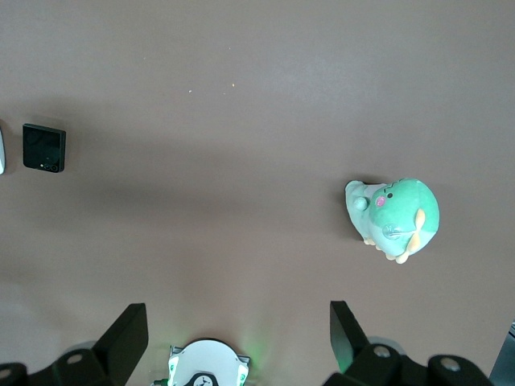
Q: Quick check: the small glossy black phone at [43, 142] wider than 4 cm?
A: Yes.
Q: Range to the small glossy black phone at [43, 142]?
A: Close to 59.0 cm.
